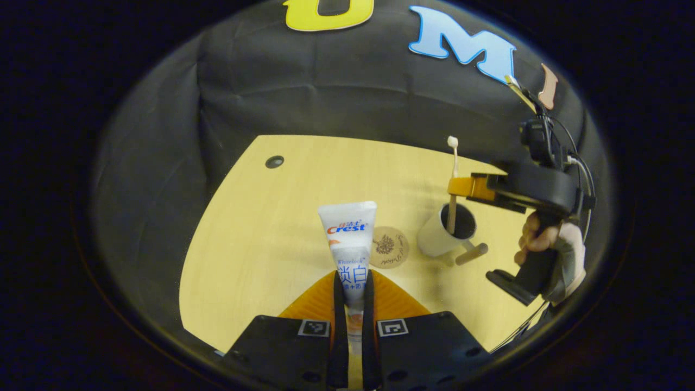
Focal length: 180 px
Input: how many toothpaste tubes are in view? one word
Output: One
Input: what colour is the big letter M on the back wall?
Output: The M is light blue with a white edge.
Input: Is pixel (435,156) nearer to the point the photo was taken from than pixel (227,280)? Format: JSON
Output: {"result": false}
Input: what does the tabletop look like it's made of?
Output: It looks like light wood or a wood-look laminate.
